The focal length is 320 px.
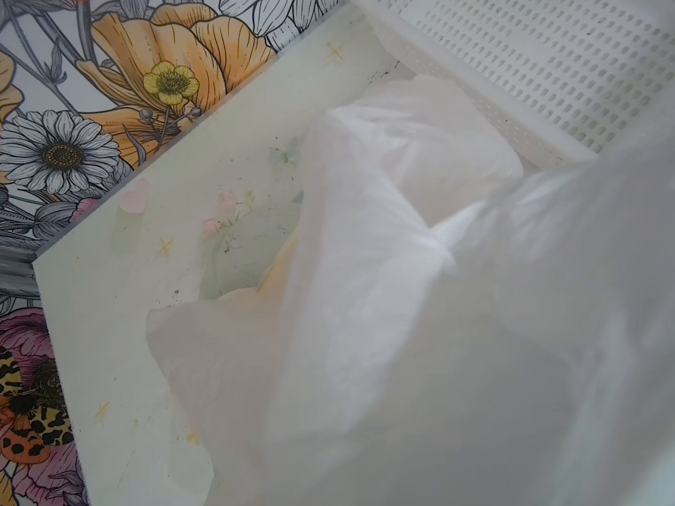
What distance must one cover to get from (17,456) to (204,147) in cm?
41.6

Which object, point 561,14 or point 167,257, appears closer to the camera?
point 561,14

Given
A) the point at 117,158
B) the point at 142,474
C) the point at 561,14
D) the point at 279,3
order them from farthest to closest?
the point at 117,158 → the point at 279,3 → the point at 142,474 → the point at 561,14

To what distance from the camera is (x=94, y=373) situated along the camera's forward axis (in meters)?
0.424

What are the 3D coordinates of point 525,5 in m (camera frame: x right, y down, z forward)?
(0.215, -0.263, 0.347)

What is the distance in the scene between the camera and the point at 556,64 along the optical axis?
0.322 meters

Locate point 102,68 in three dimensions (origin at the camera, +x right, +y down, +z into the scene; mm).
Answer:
(-271, -201, 392)

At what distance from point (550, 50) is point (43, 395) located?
754 millimetres

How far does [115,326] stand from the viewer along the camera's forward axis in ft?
1.415

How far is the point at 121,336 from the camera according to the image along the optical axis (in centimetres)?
42.5

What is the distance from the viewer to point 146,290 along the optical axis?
16.93 inches

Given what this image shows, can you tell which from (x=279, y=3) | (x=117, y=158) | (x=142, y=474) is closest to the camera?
(x=142, y=474)

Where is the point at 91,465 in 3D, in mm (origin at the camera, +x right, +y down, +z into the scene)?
(-287, 234, 395)

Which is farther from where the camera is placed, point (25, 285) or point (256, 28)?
point (25, 285)

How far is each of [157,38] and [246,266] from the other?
272mm

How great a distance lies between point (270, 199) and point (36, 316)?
423 mm

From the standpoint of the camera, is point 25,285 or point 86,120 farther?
point 25,285

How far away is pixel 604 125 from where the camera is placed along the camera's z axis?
0.967 ft

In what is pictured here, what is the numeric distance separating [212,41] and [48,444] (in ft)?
1.742

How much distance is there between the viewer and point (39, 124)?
0.406 meters

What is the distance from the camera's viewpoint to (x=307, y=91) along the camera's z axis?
0.422 m

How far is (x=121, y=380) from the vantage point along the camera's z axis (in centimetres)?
41.0

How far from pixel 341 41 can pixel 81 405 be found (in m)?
0.546
